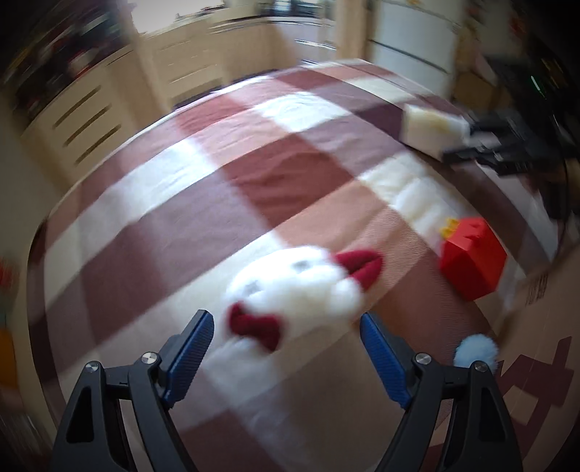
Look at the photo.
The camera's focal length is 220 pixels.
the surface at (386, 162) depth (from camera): 240 millimetres.
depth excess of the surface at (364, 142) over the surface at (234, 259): 78 millimetres.
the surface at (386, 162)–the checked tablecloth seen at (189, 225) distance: 233 millimetres.
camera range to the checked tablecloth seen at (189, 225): 194 millimetres.
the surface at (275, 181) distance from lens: 219 millimetres.
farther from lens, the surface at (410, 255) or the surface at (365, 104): The surface at (365, 104).
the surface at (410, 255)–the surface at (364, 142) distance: 162 millimetres.
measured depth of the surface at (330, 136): 260 millimetres.
